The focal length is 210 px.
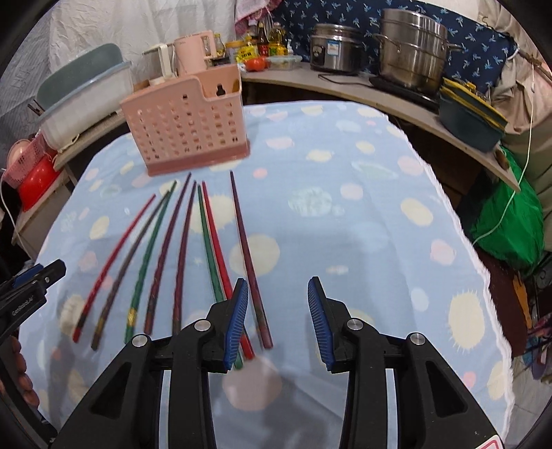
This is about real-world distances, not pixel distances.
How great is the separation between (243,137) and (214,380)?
313mm

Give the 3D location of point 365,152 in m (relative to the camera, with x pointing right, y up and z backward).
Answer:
(0.144, 0.131, -0.315)

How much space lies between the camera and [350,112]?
0.409 meters

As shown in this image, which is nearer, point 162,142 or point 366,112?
point 162,142

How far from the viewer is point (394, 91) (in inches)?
21.99

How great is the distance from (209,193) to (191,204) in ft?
0.097

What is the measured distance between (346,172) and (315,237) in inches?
4.86

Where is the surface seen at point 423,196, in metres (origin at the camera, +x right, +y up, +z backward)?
(0.207, 0.051, -0.249)

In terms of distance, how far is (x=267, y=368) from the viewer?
0.144 metres

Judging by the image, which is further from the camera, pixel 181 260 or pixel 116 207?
pixel 116 207

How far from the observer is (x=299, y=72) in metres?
0.758

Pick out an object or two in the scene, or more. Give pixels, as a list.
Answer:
- green bag [507, 221]

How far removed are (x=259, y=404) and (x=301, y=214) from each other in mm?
196

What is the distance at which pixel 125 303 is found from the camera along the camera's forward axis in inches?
7.11

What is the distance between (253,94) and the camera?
2.865 feet

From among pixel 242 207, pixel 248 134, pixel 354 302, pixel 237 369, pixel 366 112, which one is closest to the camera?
pixel 237 369

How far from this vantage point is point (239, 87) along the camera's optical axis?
0.260 meters

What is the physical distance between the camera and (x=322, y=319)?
0.084 meters
